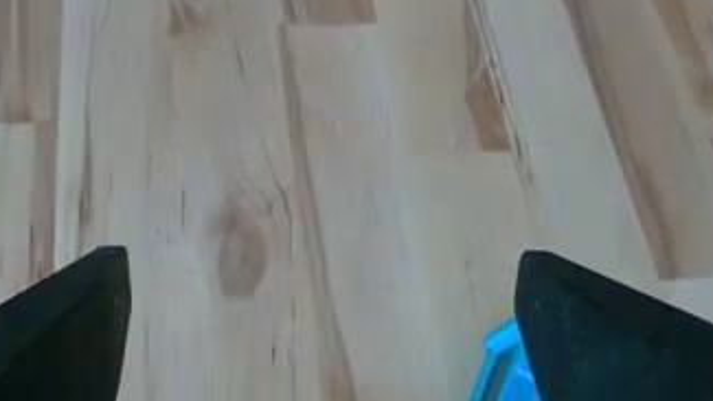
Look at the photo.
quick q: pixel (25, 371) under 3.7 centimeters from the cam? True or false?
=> false
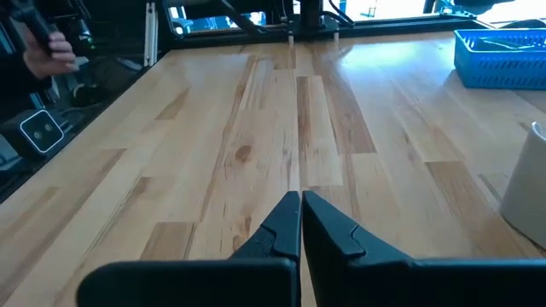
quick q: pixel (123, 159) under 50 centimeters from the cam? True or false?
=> true
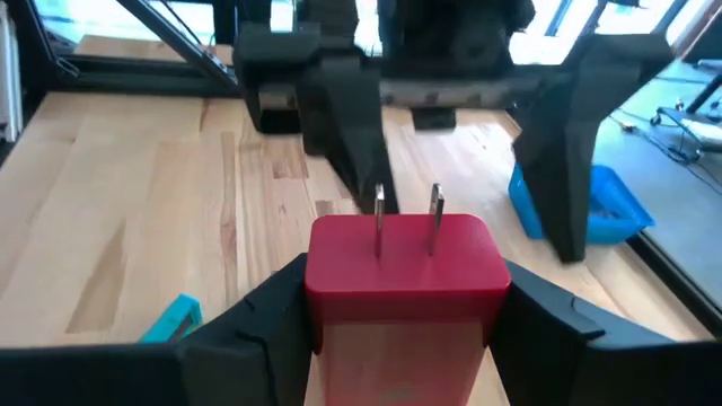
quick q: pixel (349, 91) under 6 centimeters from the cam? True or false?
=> false
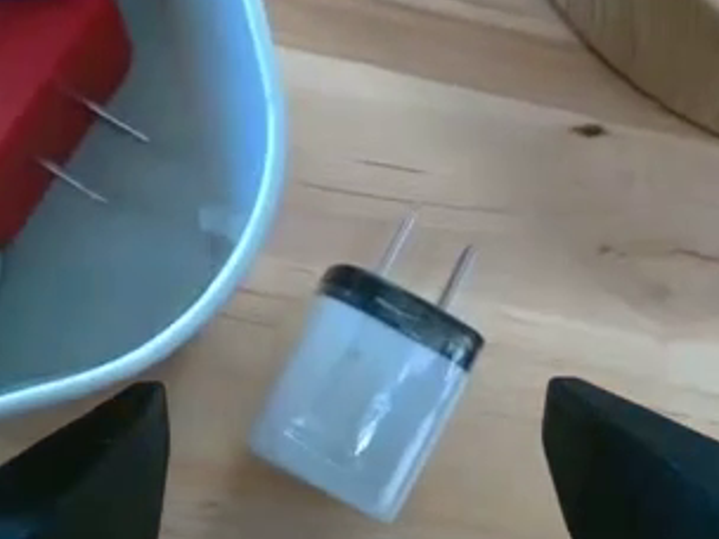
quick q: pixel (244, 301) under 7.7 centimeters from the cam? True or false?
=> false
